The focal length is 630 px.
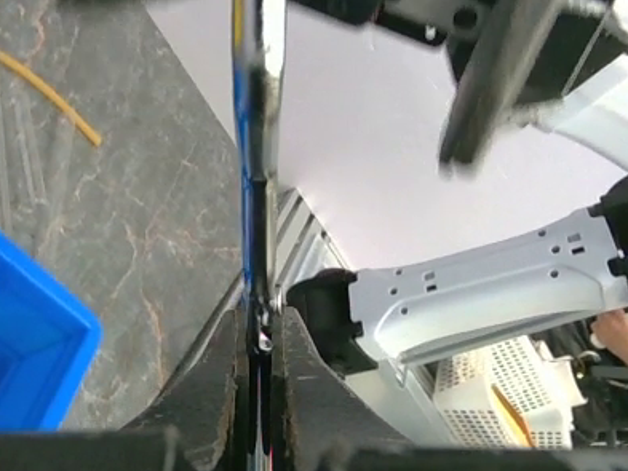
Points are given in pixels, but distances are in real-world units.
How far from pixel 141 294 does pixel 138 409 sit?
0.10m

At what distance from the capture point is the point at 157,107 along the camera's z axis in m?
0.65

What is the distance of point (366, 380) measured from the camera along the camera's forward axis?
0.80m

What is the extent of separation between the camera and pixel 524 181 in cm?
75.5

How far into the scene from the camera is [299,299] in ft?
1.73

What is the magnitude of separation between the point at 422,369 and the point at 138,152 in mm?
576

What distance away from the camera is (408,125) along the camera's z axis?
75.1 centimetres

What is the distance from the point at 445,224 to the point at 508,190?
3.54 inches

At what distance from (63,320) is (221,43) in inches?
18.51

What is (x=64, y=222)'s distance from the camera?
481 mm

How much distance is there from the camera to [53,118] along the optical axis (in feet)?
1.68

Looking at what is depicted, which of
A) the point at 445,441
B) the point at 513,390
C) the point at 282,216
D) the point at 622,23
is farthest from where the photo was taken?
the point at 513,390

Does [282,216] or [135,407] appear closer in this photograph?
[135,407]

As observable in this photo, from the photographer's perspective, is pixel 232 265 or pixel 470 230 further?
pixel 470 230

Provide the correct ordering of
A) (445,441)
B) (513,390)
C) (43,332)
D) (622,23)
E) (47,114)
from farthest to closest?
(513,390)
(445,441)
(47,114)
(43,332)
(622,23)

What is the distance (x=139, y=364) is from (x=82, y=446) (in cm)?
48.5

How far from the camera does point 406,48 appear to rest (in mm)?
699

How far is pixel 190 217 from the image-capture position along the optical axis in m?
0.62

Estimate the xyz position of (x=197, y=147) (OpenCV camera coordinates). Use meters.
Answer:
(-0.128, -0.096, 0.679)

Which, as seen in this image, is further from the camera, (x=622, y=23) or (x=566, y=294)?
(x=566, y=294)

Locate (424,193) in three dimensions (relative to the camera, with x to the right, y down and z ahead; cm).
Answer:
(13.7, -5.2, 79.6)

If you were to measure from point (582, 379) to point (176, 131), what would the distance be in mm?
1157

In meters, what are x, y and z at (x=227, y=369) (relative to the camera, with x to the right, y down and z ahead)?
(-0.014, 0.022, 0.102)
